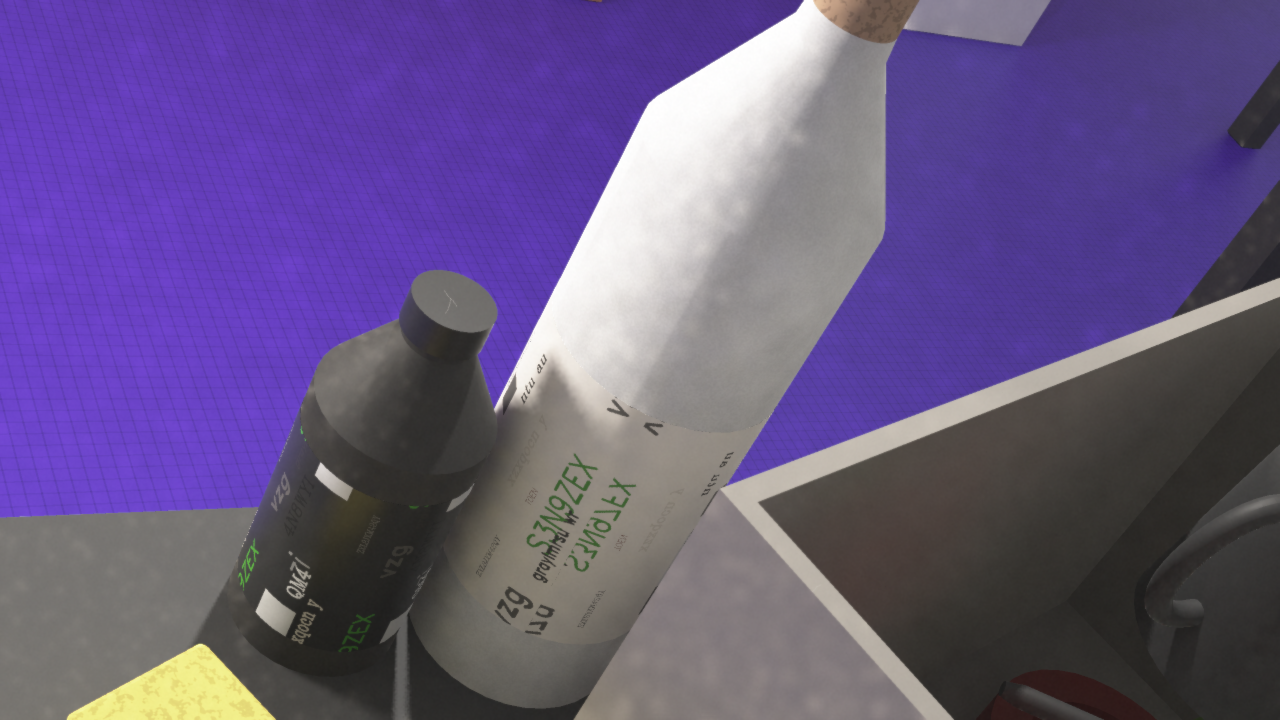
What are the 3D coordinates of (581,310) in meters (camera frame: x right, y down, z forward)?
(-0.019, -0.016, 0.601)

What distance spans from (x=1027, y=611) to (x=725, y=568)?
0.389 meters

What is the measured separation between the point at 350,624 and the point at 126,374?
104.0cm

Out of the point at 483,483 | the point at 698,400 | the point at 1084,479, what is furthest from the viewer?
the point at 1084,479

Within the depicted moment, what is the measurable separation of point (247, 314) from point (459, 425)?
1.186 m

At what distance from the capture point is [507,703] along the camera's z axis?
0.691 meters

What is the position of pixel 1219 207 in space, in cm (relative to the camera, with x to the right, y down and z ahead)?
(92.2, -24.3, 287.7)

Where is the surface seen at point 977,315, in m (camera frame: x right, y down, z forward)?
(0.432, -0.057, 2.316)

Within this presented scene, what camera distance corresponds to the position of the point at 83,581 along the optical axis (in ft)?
2.140

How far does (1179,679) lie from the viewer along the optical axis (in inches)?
26.48

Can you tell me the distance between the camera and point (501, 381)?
1.829 m

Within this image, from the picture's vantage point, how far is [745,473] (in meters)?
1.882

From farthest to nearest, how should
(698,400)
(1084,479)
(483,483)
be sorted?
(1084,479) > (483,483) > (698,400)

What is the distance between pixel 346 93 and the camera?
209.6 centimetres

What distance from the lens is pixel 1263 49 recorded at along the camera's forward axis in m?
3.517

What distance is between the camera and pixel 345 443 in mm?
598

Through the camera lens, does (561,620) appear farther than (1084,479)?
No

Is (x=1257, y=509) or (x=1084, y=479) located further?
(x=1084, y=479)

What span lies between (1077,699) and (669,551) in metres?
0.240

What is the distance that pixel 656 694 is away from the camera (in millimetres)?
514

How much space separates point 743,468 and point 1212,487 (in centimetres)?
108.3

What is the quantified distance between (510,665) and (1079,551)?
28.3 cm

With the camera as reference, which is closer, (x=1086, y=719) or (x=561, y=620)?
(x=1086, y=719)
